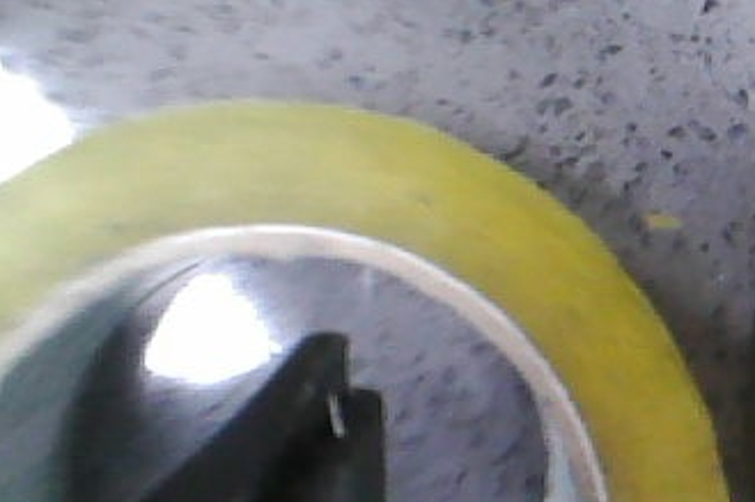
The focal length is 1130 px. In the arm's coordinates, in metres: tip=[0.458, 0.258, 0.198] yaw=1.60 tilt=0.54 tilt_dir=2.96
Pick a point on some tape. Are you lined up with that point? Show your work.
Tape: at (393, 182)
Going straight down, the gripper lands at: (543, 392)
Offset right in the picture ~ -0.018 m
Offset up in the picture ~ 0.026 m
Picture right, in the arm's axes = (cos(yaw), sin(yaw)) = (cos(1.60), sin(1.60)) = (-0.029, 1.000)
Picture up, in the arm's axes = (-sin(yaw), cos(yaw)) = (-1.000, -0.029)
Move = offset right * picture right + offset up * picture up = -0.018 * (-0.029, 1.000) + 0.026 * (-1.000, -0.029) = (-0.025, -0.019) m
Goal = tip + move = (0.458, 0.258) + (-0.025, -0.019) = (0.433, 0.239) m
Distance to move = sqrt((-0.025)**2 + (-0.019)**2) = 0.031 m
Lined up (within 0.02 m)? 0.031 >= 0.02, so no
